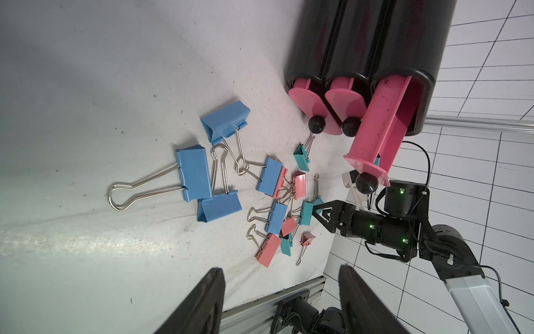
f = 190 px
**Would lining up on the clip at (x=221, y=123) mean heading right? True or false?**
False

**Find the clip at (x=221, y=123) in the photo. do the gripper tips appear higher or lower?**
Lower

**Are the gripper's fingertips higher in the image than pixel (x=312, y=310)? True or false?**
True

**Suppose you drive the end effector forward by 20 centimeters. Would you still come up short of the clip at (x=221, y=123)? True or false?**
False

